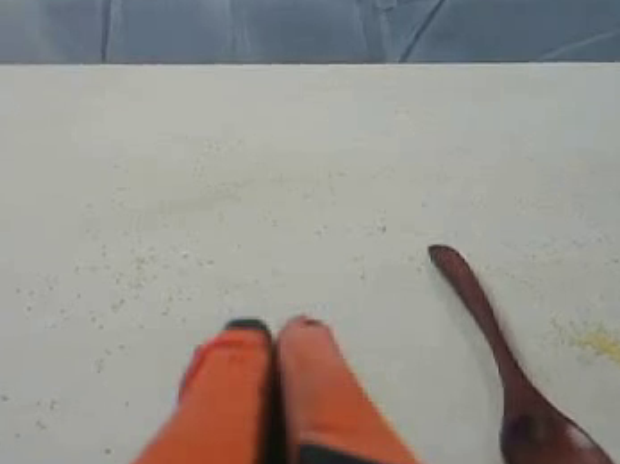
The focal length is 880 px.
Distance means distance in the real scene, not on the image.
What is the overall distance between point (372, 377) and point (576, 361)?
3.63 inches

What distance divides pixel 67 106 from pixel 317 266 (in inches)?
10.05

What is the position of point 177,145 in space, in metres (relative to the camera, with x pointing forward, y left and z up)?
(0.570, 0.087, 0.057)

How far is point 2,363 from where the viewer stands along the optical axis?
0.401 metres

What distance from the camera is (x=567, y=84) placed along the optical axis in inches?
25.77

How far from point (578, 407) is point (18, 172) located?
0.346 meters

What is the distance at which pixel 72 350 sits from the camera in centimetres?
40.8

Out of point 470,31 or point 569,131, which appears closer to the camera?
point 569,131

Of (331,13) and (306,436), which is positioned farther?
(331,13)

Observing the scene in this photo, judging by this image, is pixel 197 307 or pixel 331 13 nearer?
pixel 197 307

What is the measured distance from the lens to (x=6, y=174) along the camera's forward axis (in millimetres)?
536

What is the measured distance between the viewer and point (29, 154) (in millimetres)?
555

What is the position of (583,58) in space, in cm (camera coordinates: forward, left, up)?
(81.2, -25.1, 16.1)

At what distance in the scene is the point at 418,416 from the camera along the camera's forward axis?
378mm

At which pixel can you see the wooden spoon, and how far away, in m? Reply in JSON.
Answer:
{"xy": [526, 388], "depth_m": 0.382}

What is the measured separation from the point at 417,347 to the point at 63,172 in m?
0.253

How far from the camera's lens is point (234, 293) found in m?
0.443

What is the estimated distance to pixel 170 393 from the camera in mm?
387
